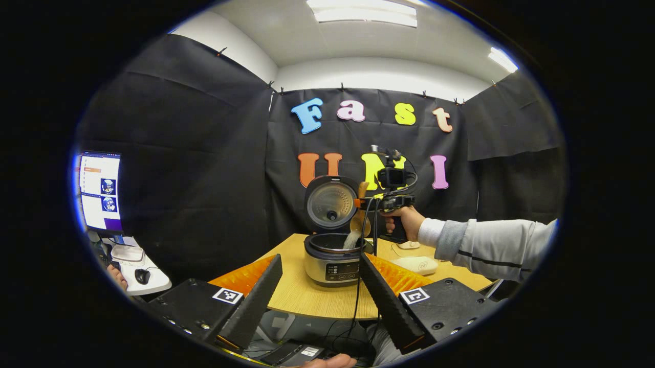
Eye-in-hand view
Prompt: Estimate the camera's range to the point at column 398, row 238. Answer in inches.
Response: Roughly 11.7 in.

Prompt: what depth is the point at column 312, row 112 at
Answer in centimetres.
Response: About 114.8 cm.

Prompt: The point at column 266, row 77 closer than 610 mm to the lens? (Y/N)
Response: N

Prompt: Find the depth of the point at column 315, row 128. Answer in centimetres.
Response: Close to 113.9 cm.

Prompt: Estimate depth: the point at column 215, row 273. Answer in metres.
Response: It's about 0.661 m away.

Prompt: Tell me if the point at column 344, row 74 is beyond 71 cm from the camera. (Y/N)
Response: Y

